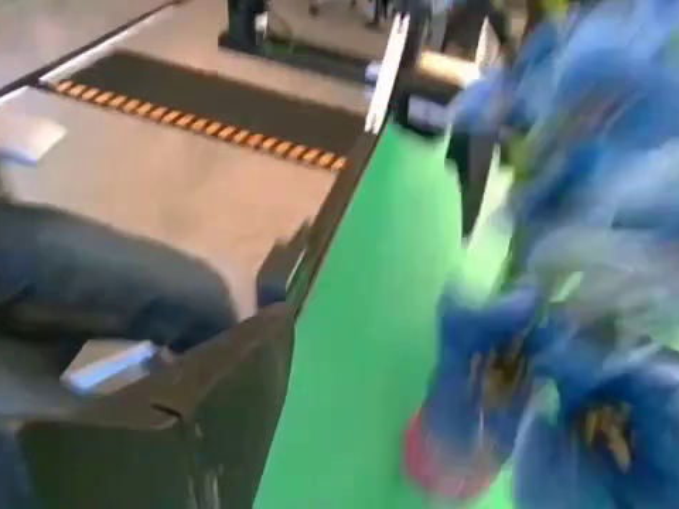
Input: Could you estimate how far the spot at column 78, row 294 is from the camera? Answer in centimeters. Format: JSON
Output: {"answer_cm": 66.0}
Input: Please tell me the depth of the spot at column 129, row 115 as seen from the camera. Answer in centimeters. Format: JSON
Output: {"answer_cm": 208.6}
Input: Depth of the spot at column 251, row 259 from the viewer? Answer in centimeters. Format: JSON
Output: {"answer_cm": 157.6}
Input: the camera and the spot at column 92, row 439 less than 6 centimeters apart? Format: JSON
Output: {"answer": true}
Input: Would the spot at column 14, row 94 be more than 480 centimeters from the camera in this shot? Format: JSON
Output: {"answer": false}
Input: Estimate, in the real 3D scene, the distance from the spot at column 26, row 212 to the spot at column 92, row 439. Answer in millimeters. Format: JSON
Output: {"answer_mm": 775}
